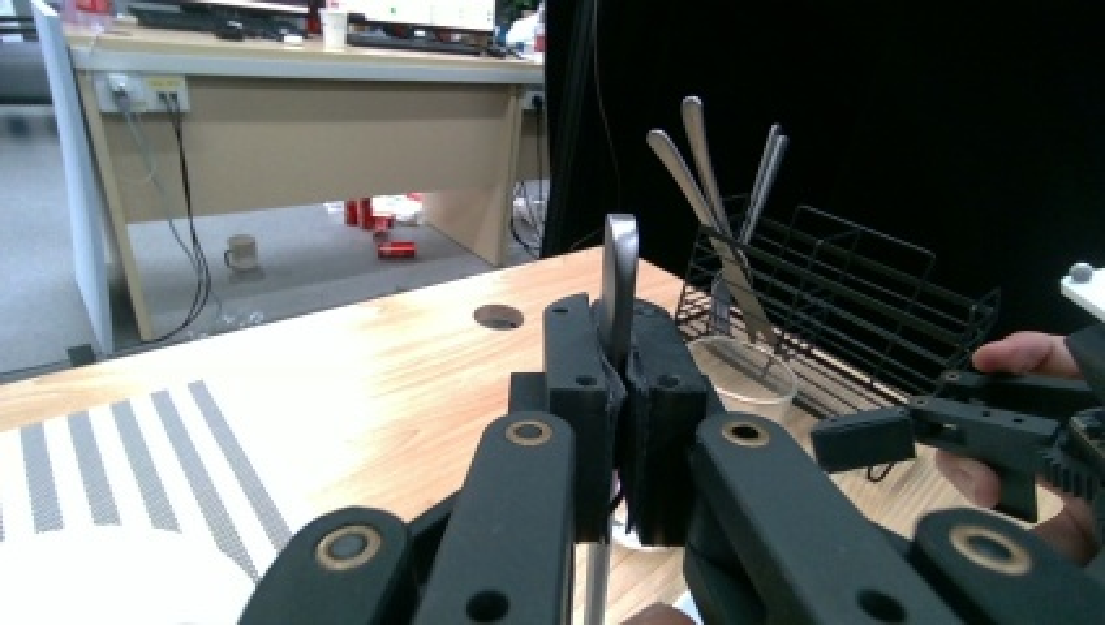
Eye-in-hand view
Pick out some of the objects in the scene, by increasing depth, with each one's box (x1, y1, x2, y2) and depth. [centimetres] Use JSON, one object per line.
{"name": "white plate", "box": [0, 526, 255, 625], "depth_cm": 26.5}
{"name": "striped placemat", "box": [0, 380, 300, 581], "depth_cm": 34.3}
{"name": "white paper cup", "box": [688, 336, 797, 419], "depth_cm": 39.2}
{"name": "wooden desk", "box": [0, 250, 962, 622], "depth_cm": 41.8}
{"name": "wooden desk", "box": [65, 26, 542, 339], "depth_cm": 145.1}
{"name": "beige mug", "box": [224, 234, 258, 271], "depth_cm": 190.2}
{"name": "red can", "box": [378, 242, 417, 258], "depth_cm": 215.2}
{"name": "red can", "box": [357, 198, 375, 229], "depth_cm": 238.2}

